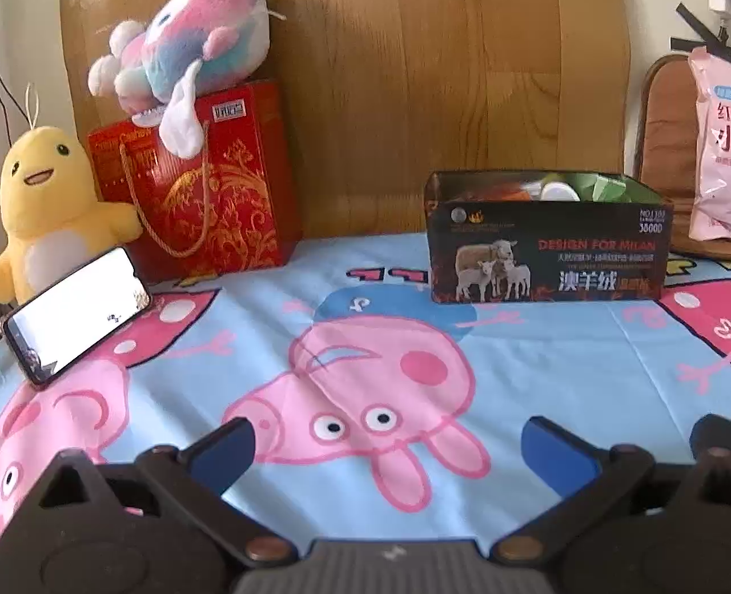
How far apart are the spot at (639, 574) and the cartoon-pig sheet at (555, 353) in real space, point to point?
22.6 centimeters
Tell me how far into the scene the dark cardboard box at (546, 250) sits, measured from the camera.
28.4 centimeters
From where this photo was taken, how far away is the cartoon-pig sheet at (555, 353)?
25.1 centimeters
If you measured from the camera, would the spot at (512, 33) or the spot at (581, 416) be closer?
the spot at (581, 416)
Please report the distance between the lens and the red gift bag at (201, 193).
39.1 centimeters
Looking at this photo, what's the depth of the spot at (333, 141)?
46.4 centimeters
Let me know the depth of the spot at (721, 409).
17.9 centimeters
